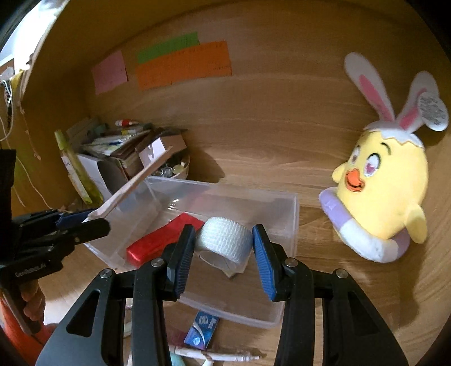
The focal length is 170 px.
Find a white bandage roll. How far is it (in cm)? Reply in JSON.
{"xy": [224, 242], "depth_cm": 10.2}
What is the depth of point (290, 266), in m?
0.073
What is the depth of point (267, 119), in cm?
27.1
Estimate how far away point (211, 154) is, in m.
0.355
